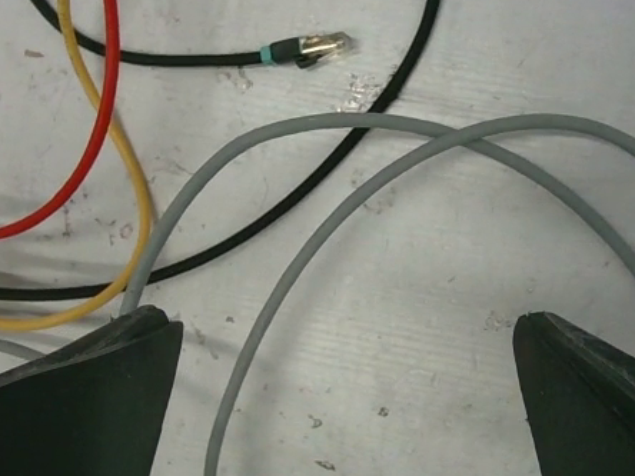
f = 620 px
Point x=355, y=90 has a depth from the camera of 30.3 cm.
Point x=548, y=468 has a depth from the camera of 12.2 cm.
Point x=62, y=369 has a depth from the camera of 10.0 cm.
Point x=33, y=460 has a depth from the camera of 8.5 cm.
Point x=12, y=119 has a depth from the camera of 36.4 cm.
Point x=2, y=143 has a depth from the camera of 36.8 cm.
